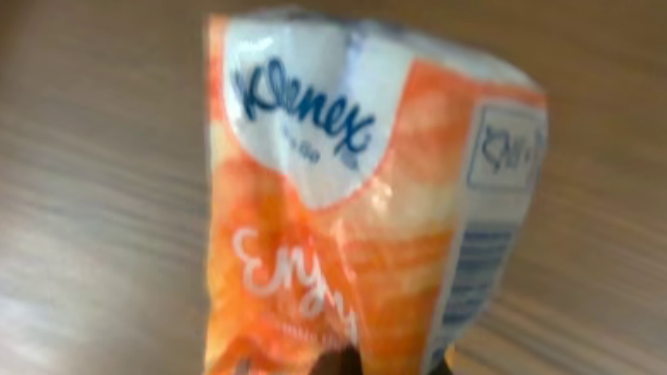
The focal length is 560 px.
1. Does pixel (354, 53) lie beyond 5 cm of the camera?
yes
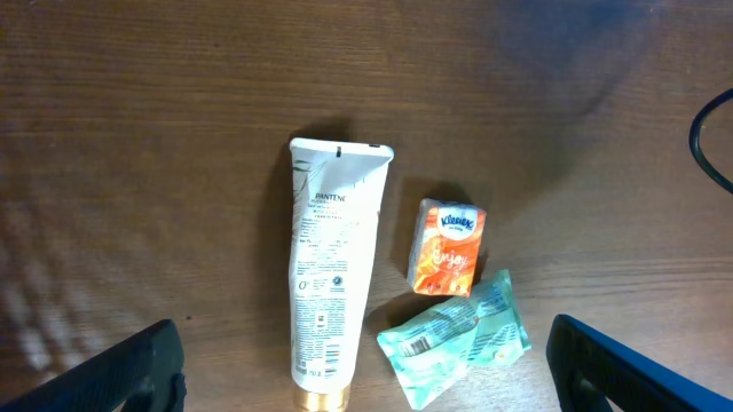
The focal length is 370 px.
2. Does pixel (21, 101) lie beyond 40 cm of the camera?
no
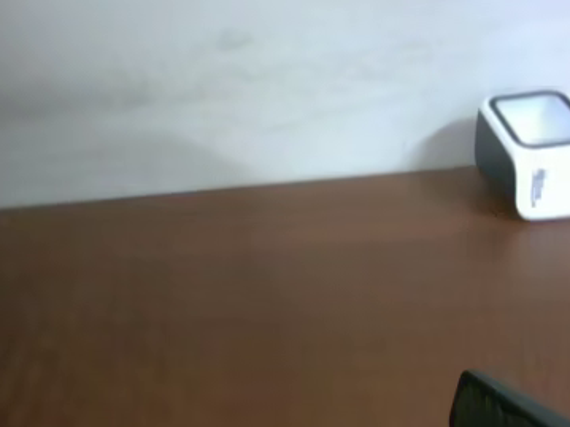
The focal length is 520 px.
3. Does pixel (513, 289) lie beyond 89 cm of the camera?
no
